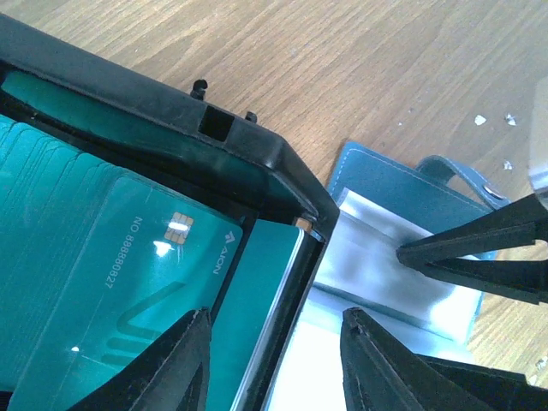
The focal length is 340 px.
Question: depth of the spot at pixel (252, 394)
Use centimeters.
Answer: 12.0 centimeters

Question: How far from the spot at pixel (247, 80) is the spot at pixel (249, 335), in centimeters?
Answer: 11.5 centimeters

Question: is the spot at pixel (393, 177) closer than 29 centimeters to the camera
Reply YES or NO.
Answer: YES

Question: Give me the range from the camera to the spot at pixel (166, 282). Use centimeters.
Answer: 12.7 centimeters

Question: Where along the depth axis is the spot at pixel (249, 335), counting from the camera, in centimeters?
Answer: 11.3 centimeters

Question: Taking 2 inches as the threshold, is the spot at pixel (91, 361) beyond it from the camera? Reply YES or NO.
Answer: YES

